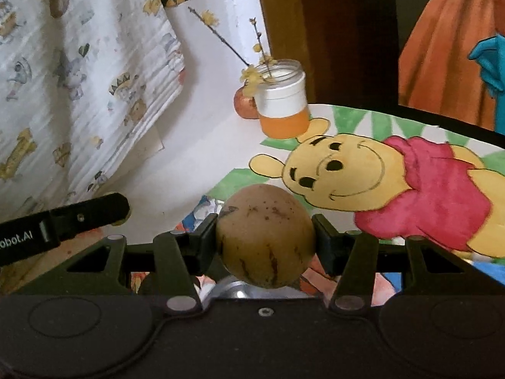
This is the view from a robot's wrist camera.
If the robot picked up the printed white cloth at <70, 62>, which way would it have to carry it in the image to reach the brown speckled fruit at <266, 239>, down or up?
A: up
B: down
B
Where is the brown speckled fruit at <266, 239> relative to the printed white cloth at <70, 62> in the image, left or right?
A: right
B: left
A
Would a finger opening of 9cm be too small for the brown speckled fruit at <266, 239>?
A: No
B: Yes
A
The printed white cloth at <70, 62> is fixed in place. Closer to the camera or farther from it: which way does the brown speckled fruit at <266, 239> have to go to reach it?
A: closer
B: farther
B
